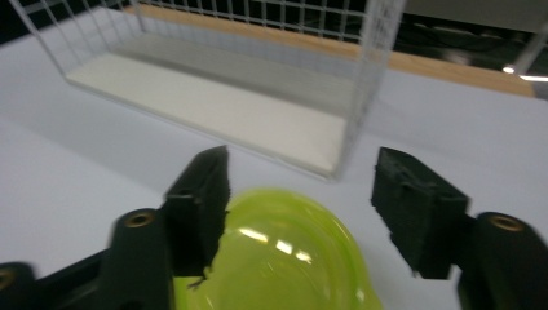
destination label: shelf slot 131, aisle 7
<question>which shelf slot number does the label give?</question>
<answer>the label gives shelf slot 131.</answer>
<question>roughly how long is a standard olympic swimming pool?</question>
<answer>an olympic swimming pool is 50 metres long.</answer>
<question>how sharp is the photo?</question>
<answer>a bit soft and blurry</answer>
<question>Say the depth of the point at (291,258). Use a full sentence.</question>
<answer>The estimated depth of the point at (291,258) from the camera is 206 millimeters.</answer>
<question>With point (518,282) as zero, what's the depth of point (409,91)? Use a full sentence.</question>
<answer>Along the optical axis, point (409,91) lies beyond point (518,282) by 313 millimeters.</answer>
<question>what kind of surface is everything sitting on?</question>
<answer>it's a plain, smooth white surface, like a tabletop.</answer>
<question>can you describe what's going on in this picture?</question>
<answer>a black two-fingered gripper is held over a shiny yellow-green round object on a white surface. behind it there's a white wire rack or basket with a flat pale base, and a strip of light wood runs along the back. the area beyond that is mostly dark.</answer>
